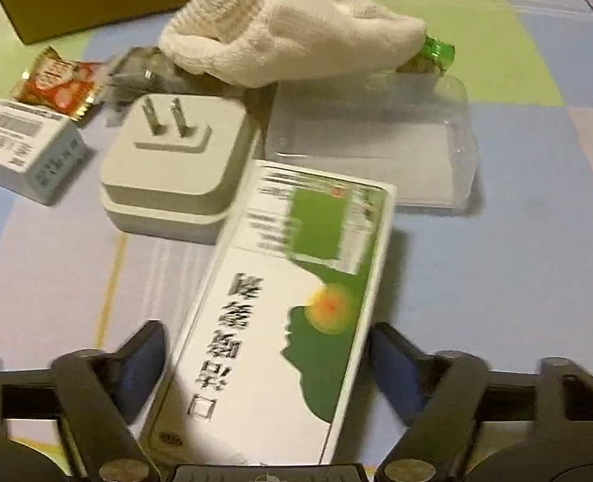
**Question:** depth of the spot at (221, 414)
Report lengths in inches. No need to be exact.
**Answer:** 6 in

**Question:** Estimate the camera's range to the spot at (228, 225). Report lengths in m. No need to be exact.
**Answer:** 0.18 m

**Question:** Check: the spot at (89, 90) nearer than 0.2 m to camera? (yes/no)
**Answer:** no

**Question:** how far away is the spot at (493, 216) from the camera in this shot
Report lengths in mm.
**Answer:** 206 mm

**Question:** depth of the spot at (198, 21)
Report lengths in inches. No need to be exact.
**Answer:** 8 in

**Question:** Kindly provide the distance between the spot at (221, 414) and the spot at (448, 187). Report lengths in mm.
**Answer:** 139 mm

